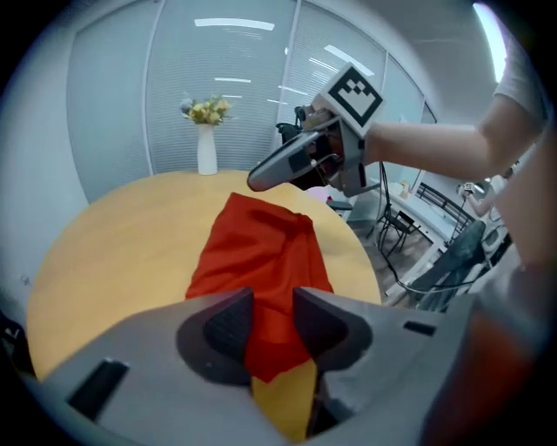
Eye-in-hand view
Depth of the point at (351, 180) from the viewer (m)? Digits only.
0.161
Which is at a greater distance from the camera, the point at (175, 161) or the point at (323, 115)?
point at (175, 161)
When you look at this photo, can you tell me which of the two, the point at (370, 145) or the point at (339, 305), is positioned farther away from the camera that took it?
point at (370, 145)
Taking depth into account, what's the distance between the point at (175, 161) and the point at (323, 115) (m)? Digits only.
1.255
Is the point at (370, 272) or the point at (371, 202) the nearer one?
point at (370, 272)
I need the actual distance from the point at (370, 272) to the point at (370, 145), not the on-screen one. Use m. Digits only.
0.242
